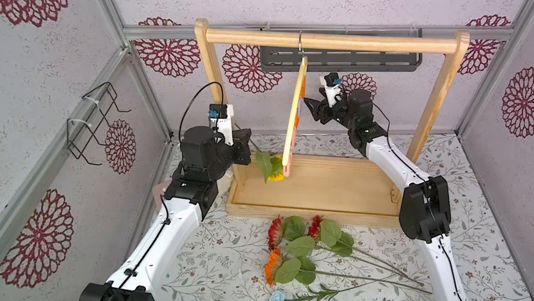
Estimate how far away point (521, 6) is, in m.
0.899
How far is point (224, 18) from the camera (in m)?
0.929
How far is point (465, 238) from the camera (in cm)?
95.6
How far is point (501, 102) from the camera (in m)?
1.052
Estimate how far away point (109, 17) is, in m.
0.887
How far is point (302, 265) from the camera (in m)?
0.863
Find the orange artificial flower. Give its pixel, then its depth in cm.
(279, 269), 81.9 cm
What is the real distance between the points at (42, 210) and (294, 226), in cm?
60.8
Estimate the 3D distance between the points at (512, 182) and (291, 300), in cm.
78.8
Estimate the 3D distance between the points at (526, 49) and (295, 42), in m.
0.768
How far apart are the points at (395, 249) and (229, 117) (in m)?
0.621
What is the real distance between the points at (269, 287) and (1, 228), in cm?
58.8
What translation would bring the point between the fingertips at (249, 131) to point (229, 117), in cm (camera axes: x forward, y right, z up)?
-10.6, -2.8, 2.1
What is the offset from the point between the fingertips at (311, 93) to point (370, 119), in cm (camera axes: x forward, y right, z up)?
-13.6, 15.4, -9.8
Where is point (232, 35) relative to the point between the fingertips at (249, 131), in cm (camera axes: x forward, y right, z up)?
-16.2, -0.8, 17.9
